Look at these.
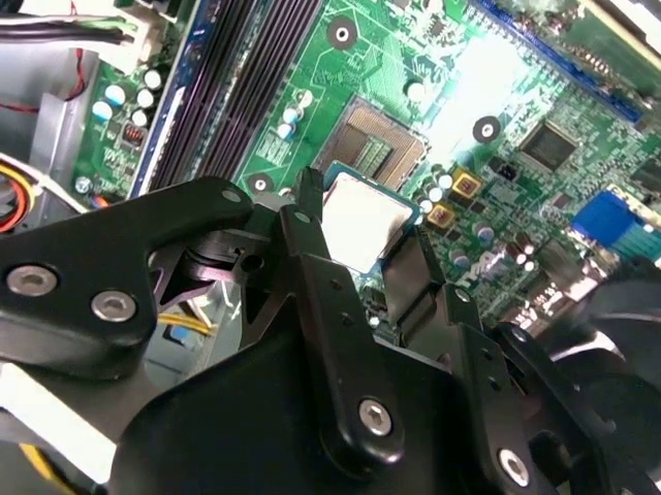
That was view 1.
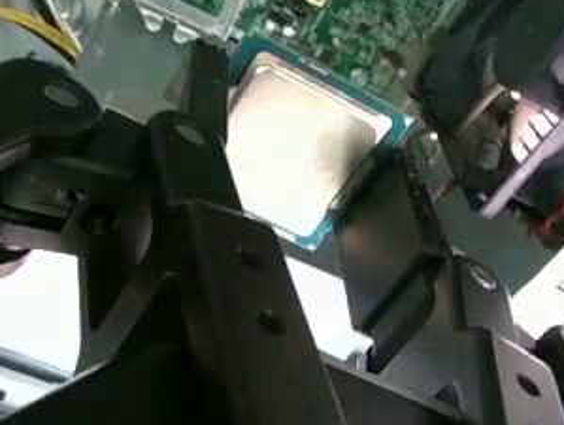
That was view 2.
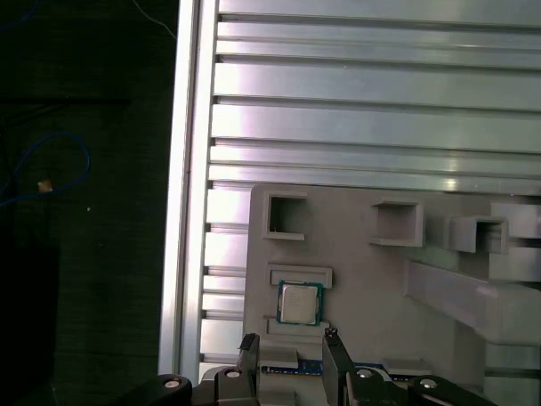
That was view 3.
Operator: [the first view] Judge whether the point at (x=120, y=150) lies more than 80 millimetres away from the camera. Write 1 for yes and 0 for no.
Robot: 1
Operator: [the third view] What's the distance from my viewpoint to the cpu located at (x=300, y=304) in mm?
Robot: 300
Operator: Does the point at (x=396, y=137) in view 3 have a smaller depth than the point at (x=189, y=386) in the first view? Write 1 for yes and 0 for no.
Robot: 0
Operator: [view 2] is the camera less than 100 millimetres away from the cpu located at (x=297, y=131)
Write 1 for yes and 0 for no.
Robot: 0
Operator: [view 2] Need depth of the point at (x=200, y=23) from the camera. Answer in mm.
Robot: 304
